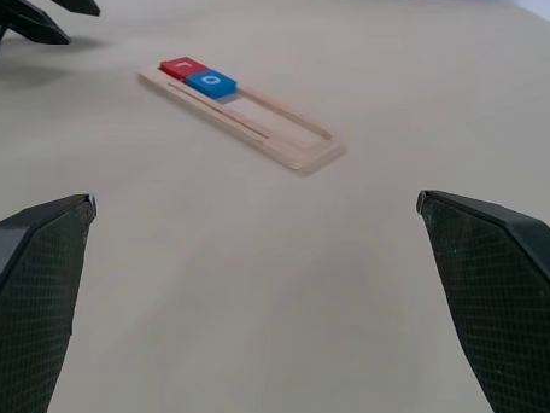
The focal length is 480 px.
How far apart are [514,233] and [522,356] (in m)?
0.018

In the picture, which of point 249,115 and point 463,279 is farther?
point 249,115

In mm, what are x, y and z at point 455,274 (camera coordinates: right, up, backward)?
(33, -13, -93)

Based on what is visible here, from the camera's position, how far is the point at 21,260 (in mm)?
65

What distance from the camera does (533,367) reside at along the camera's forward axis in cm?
7.1

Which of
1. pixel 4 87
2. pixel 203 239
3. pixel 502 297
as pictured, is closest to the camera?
pixel 502 297

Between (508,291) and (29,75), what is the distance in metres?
0.393

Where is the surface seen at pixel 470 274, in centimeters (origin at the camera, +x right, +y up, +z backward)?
(3.4, -1.2, -8.7)

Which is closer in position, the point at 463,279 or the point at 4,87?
the point at 463,279

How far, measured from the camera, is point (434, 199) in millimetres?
103

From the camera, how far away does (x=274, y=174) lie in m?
0.307

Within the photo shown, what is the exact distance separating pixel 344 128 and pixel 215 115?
10.0 centimetres

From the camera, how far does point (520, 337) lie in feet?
0.242

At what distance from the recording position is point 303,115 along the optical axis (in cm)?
36.8

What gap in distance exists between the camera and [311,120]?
0.363 meters

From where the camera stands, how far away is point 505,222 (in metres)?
0.078

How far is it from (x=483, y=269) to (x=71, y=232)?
0.072m

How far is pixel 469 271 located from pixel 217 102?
31.4 cm

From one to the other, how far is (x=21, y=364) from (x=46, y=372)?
1.0 cm

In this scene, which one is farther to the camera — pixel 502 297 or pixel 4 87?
pixel 4 87

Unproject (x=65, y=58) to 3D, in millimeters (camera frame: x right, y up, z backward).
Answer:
(-186, 131, -402)

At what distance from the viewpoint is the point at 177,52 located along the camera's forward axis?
17.70 inches

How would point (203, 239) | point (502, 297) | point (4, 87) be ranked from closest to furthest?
point (502, 297)
point (203, 239)
point (4, 87)
